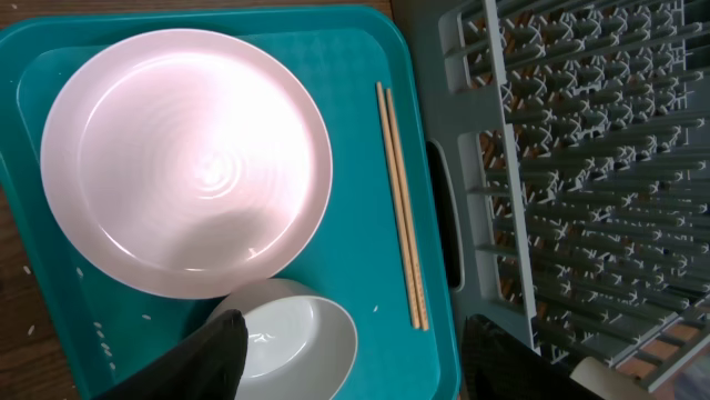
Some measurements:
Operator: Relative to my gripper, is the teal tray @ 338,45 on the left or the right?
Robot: Left
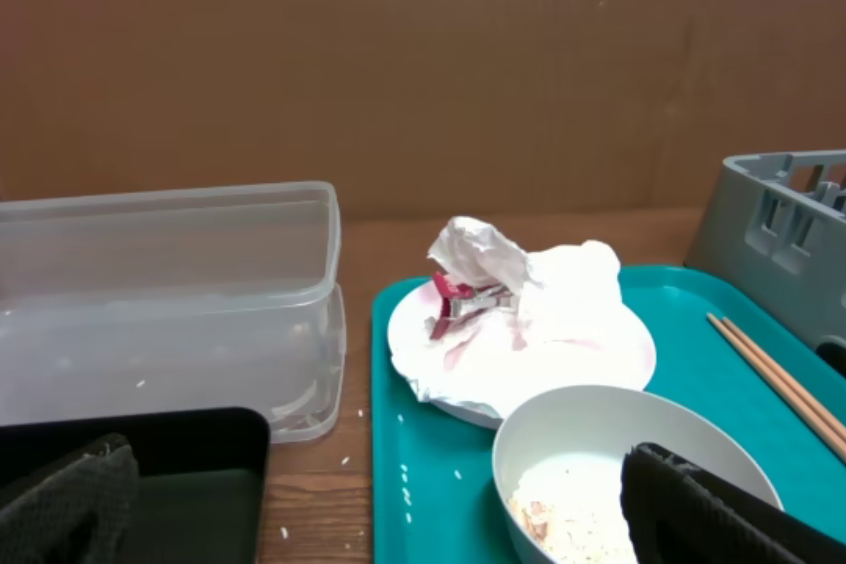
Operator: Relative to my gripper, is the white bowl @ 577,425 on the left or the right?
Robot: Right
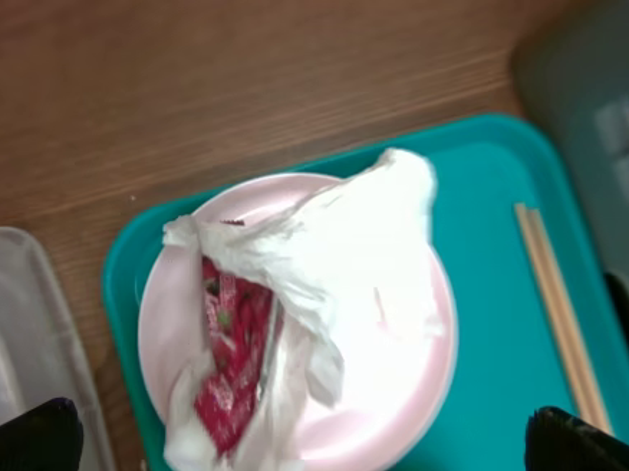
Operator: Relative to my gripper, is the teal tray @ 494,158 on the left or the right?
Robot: Right
